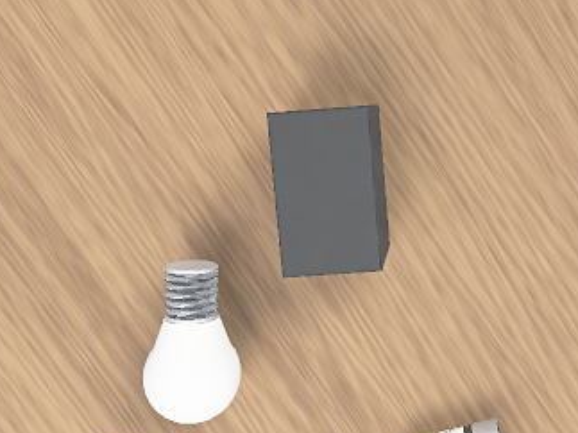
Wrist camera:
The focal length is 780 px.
Input: Depth to the bulb at pixel 192,349, please. A rough figure will do.
Output: The camera is 38 cm from the bulb at pixel 192,349.
Input: Depth to the box at pixel 330,190, please. A rough figure will do.
Output: The camera is 33 cm from the box at pixel 330,190.
Input: Depth to the spot at 263,33, please. A rough figure will do.
Output: The camera is 39 cm from the spot at 263,33.
Input: Depth to the spot at 491,70, please. A rough figure will do.
Output: The camera is 37 cm from the spot at 491,70.
Input: Depth to the spot at 301,317, please. A rough figure will do.
Output: The camera is 41 cm from the spot at 301,317.
Input: Depth to the spot at 290,6, please. A rough figure will do.
Output: The camera is 39 cm from the spot at 290,6.
Input: distance camera the spot at 383,140
A rough figure will do.
Output: 39 cm.
Input: How far apart are the bulb at pixel 192,349 and the box at pixel 330,190 in real space, point to point? A rough figure will do.
Output: Straight line: 11 cm.
